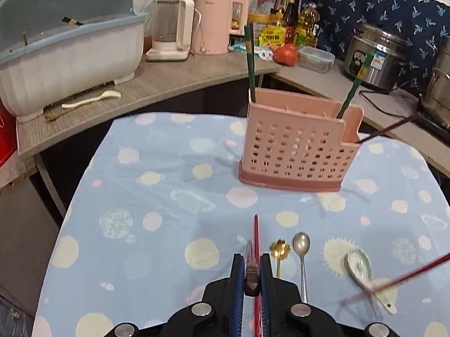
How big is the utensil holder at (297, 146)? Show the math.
Physical span ~ 16.1 cm
Edge pixels: (293, 190), (309, 95)
Span in pixels = sqrt((309 - 293)**2 + (190 - 95)**2) = 96 px
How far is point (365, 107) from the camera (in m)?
0.73
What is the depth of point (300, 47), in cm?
101.3
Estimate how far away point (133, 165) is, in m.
0.41
